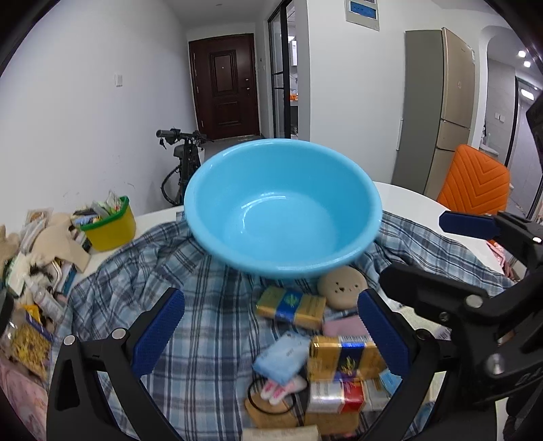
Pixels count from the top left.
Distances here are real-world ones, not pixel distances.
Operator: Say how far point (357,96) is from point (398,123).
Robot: Approximately 51.9 centimeters
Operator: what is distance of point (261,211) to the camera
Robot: Approximately 42.7 centimeters
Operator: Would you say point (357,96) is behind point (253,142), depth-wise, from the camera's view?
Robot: Yep
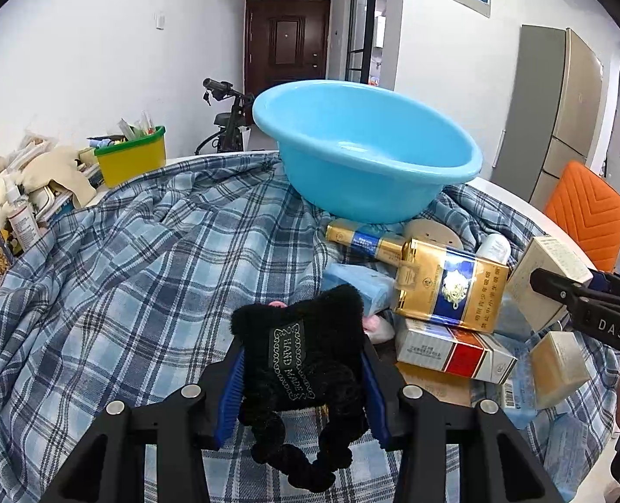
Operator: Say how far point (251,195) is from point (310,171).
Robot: Approximately 8.4 centimeters
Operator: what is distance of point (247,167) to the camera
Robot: Approximately 42.2 centimeters
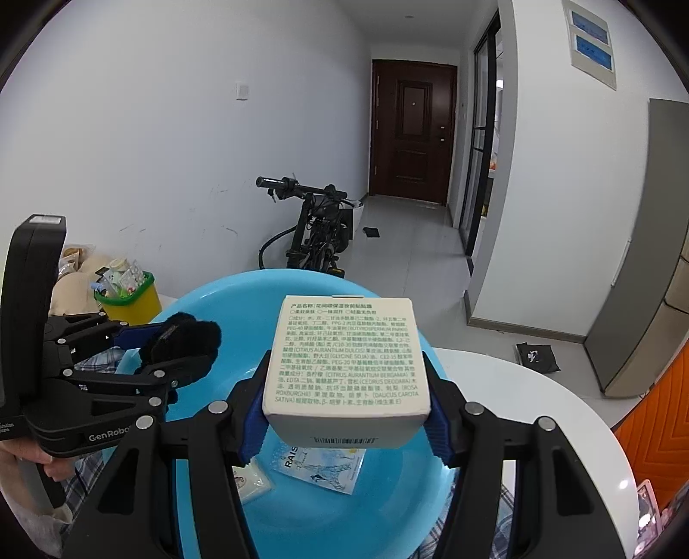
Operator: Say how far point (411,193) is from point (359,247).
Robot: Approximately 190.6 centimeters
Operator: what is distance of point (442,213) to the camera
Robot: Approximately 329.6 centimeters
